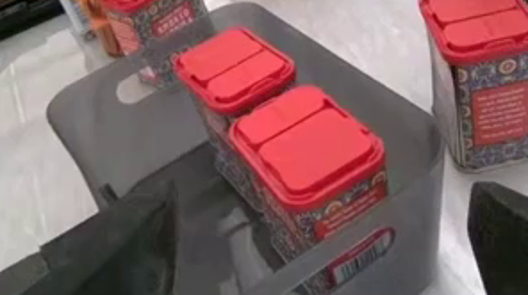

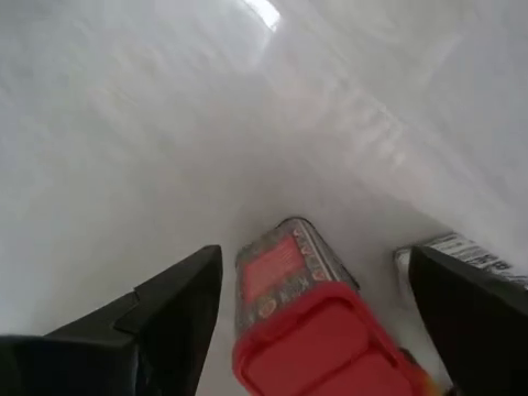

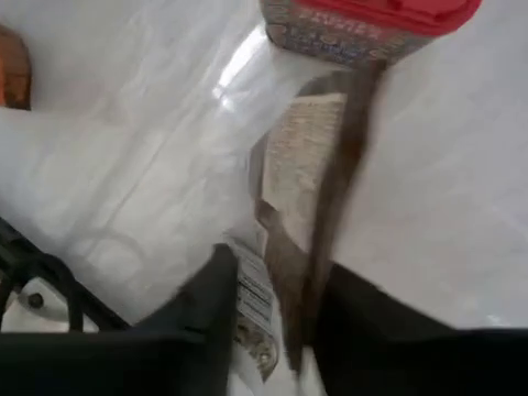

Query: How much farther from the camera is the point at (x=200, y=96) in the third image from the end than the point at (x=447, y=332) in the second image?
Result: 21.2 centimetres
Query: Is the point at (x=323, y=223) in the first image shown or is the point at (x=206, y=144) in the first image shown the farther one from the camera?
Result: the point at (x=206, y=144) in the first image shown
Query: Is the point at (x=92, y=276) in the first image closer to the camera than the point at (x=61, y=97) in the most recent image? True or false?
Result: true
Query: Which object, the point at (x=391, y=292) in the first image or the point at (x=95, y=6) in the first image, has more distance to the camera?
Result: the point at (x=95, y=6) in the first image
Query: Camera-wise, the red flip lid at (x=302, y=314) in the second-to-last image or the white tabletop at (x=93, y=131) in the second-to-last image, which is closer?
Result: the red flip lid
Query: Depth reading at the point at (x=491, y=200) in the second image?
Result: approximately 19.4 centimetres
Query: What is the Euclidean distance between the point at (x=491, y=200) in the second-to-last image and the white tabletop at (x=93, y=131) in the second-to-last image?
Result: approximately 21.1 centimetres
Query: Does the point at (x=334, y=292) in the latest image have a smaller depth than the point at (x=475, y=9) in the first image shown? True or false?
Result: true
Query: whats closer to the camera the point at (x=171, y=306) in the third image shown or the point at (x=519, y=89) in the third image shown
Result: the point at (x=171, y=306) in the third image shown
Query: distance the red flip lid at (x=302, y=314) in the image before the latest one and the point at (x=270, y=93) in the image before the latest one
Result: approximately 10.7 centimetres
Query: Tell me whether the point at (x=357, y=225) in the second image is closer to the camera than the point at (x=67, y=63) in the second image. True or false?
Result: false
